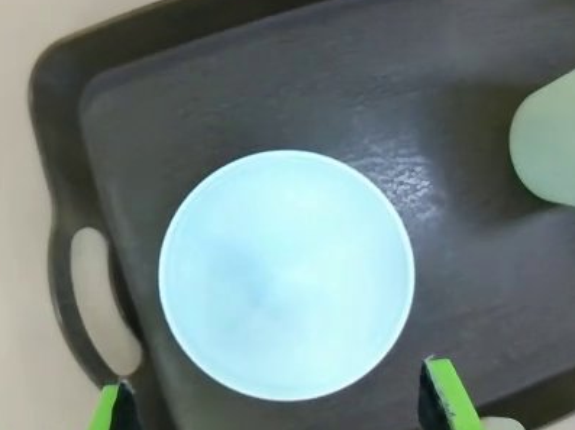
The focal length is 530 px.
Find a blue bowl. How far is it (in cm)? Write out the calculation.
Position in the image: (286, 274)
Edge pixels: (158, 276), (414, 276)
Apparent span = 414 − 158 = 256 px
Physical span ≈ 12.0 cm
Depth = focal length × physical span ÷ apparent span = 530 × 12.0 ÷ 256 = 24.8 cm
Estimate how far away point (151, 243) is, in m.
0.282
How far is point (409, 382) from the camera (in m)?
0.289
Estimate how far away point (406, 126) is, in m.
0.282
